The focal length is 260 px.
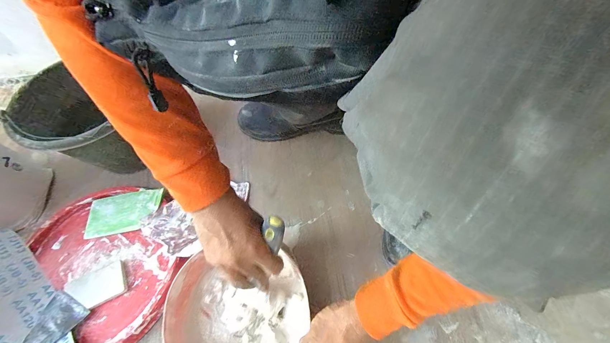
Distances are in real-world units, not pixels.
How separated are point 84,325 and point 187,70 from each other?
18.57 inches

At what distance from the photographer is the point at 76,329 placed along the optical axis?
0.406 metres

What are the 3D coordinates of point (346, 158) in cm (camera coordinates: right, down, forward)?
(9.2, -3.0, 57.4)

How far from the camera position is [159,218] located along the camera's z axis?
1.601ft

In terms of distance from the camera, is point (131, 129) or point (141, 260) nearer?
point (131, 129)

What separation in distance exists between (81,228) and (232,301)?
351 mm

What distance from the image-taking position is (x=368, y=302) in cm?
29.4

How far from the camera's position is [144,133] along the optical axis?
266mm

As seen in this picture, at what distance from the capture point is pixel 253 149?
1.959ft

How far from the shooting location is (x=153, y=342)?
408 millimetres

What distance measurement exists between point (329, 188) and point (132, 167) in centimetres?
41.9

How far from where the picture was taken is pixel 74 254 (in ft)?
1.573

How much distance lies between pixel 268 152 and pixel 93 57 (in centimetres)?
39.0

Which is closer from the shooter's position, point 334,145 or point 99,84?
point 99,84

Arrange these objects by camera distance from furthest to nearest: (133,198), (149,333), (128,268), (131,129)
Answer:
(133,198) > (128,268) > (149,333) > (131,129)

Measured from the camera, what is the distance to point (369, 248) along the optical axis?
467 mm

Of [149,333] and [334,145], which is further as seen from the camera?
[334,145]

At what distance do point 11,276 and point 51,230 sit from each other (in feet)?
0.353

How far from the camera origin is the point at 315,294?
433mm

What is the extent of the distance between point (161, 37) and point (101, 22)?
6.4 cm

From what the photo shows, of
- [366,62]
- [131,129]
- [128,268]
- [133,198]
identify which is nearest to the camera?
[366,62]

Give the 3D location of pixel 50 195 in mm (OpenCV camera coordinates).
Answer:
(-535, 50, 550)

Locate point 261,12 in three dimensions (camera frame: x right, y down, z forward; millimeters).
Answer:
(-22, -81, 134)
